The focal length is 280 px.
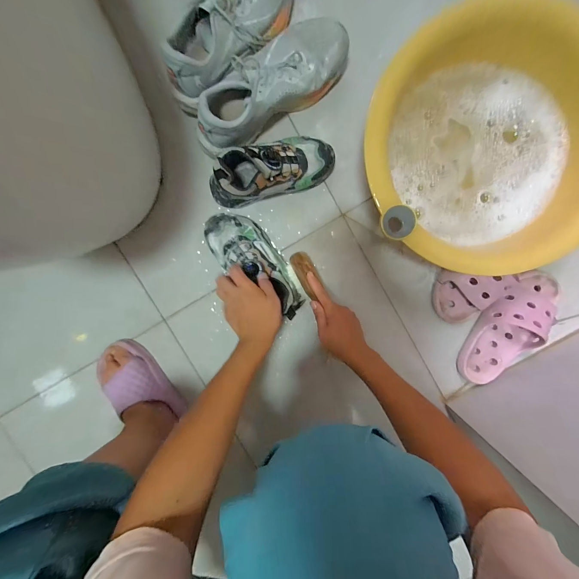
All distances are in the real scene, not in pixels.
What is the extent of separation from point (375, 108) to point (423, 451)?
17.31 inches

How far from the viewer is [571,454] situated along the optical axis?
34.6 centimetres

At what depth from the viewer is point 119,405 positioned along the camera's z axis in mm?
486

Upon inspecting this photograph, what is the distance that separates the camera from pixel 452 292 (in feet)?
1.76

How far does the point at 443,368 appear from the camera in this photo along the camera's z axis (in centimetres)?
54.7

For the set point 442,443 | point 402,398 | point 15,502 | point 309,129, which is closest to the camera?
point 15,502

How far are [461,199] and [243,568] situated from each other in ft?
1.77

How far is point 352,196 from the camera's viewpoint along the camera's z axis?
0.51m

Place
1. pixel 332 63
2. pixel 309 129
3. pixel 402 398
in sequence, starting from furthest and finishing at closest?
pixel 309 129
pixel 332 63
pixel 402 398

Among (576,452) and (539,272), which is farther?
(539,272)

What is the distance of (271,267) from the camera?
1.603ft

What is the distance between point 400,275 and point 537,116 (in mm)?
319

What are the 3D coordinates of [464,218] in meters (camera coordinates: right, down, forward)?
(0.291, -0.118, 0.467)

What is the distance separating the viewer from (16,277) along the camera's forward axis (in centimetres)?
55.6

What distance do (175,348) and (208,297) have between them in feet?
0.38

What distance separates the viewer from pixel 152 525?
0.23 metres

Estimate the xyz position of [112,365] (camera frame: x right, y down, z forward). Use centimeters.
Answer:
(-32.3, 13.9, 51.2)

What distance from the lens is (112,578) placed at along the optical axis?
0.625 ft

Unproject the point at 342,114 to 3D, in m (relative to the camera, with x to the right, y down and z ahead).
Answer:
(0.094, -0.309, 0.496)

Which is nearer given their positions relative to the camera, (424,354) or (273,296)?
(273,296)

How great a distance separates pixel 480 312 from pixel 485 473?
310 millimetres

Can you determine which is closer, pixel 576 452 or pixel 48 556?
pixel 48 556

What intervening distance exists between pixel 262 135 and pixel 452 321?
501mm
